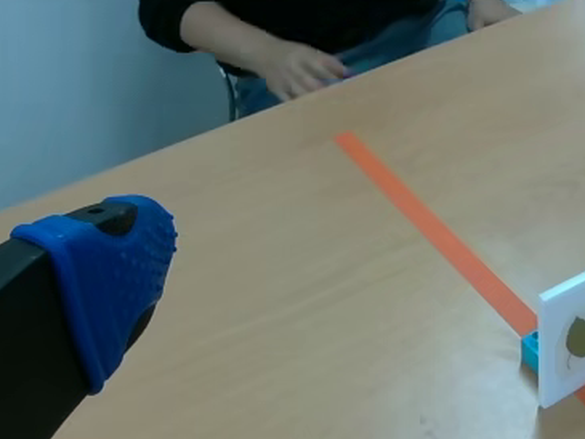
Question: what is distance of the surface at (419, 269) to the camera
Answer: 46.9 centimetres

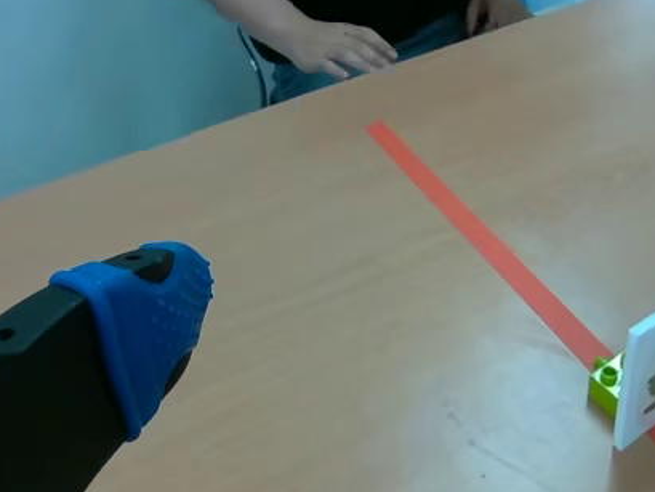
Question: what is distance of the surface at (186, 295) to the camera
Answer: 10.9 centimetres

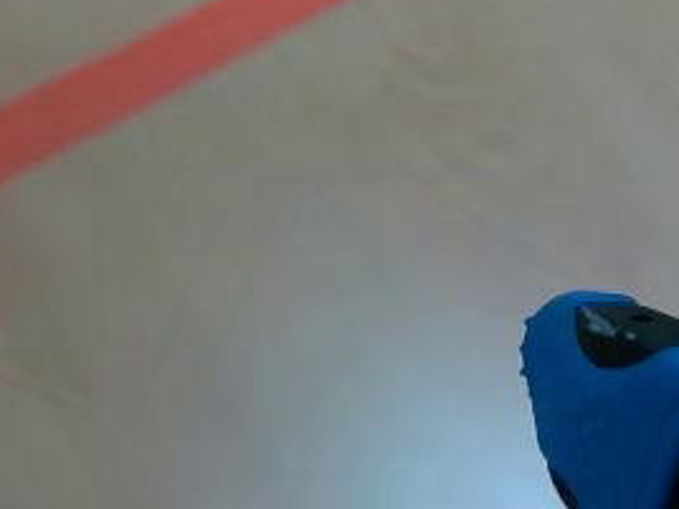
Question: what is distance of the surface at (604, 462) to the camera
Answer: 10.4 centimetres

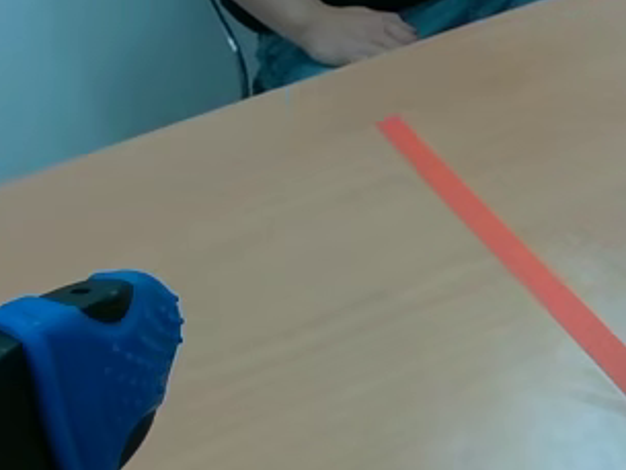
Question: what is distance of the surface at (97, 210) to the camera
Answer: 59.3 centimetres

